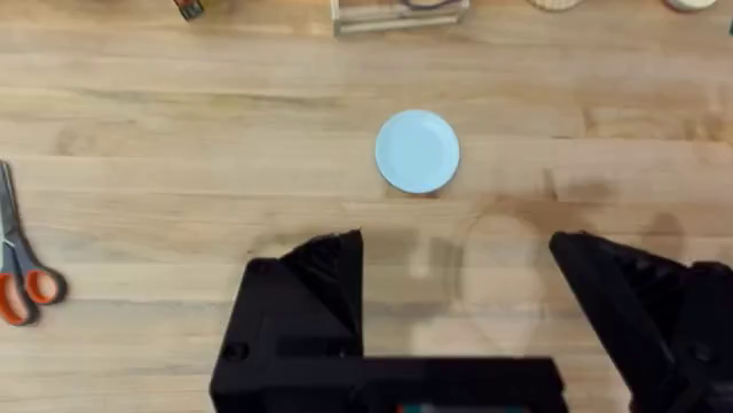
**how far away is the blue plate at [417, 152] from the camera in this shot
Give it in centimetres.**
56.7 centimetres

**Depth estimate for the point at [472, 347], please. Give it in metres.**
0.545 metres

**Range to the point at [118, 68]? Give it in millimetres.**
562 millimetres

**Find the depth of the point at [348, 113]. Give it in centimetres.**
57.2 centimetres

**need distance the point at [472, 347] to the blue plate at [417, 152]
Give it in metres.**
0.267 metres

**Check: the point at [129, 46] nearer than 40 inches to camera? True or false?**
True

